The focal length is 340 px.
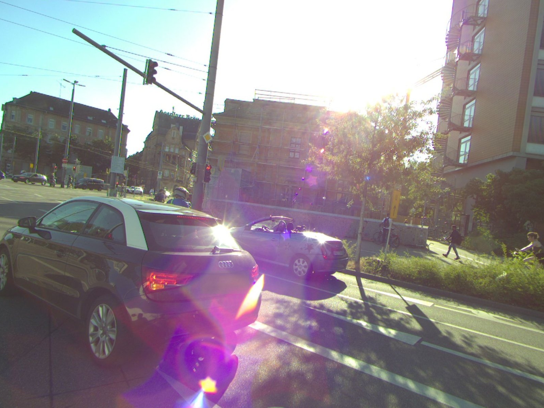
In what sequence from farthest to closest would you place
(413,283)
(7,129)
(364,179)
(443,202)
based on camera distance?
(7,129)
(443,202)
(364,179)
(413,283)

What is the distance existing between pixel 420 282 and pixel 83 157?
85.3 m

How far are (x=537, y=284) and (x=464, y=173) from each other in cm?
3035

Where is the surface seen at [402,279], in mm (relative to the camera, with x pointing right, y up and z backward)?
(3817, -2131, -9611)

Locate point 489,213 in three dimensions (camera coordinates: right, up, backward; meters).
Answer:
(16.40, -0.65, -24.58)

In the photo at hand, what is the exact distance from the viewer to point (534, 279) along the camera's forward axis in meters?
8.06

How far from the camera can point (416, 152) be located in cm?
1077

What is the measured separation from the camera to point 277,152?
39346 mm

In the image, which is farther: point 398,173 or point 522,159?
point 522,159

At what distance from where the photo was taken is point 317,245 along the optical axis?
8.09 metres

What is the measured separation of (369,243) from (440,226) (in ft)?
68.5

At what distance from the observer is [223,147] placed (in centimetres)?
4091

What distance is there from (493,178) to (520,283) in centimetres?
2003

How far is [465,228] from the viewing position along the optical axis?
26.8m

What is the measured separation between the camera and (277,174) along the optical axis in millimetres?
39043

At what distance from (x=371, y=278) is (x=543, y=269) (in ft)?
14.2

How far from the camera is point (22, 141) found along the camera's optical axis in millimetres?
69462

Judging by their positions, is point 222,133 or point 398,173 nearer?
point 398,173

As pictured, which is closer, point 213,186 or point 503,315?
point 503,315

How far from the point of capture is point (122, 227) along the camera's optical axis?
3.30 meters

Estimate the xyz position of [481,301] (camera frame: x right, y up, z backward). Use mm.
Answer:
(5188, -2320, -8015)

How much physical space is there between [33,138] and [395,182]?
81.7 meters

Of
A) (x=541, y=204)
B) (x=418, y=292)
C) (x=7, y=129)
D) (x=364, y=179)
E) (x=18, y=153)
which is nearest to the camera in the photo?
(x=418, y=292)
